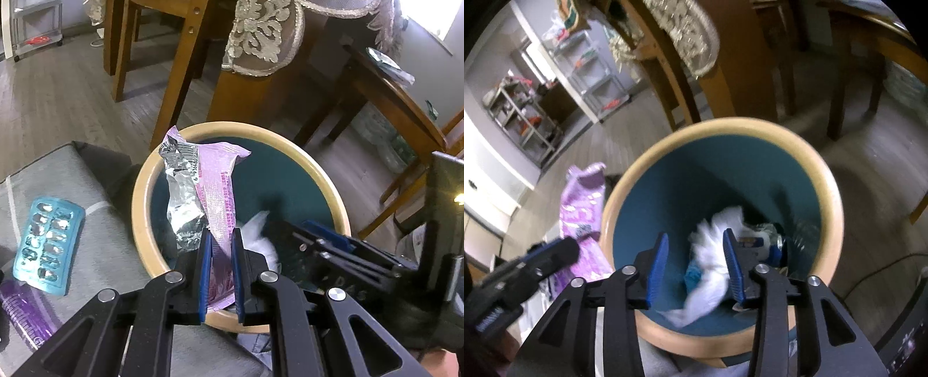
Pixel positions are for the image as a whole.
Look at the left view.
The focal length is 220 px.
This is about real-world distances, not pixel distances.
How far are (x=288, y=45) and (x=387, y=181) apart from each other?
1.00 meters

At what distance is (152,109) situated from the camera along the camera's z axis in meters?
0.66

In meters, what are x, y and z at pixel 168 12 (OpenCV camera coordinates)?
(-0.119, -0.342, 0.305)

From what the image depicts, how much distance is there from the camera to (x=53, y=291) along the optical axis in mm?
130

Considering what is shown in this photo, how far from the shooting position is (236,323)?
0.15 m

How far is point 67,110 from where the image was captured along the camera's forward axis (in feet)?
1.76

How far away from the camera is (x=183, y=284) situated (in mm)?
72

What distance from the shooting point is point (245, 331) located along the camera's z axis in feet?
0.49

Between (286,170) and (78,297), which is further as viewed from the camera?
(286,170)

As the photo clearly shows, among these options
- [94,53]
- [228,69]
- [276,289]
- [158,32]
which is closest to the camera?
[276,289]

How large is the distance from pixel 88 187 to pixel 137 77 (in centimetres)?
73.9

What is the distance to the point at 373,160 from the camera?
971 mm

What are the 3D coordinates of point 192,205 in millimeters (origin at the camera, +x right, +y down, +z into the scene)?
(-22, 9, 119)

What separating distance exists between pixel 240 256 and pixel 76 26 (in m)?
1.65

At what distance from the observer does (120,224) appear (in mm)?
198

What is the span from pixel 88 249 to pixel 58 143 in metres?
0.50

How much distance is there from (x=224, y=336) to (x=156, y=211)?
139 mm

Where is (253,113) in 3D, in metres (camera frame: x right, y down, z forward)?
(0.037, -0.123, 0.343)

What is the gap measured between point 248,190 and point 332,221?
157mm

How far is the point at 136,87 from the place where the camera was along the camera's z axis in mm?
701

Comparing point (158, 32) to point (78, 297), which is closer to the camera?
point (78, 297)

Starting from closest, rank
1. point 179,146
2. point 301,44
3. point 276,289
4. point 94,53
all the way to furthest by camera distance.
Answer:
point 276,289
point 179,146
point 301,44
point 94,53
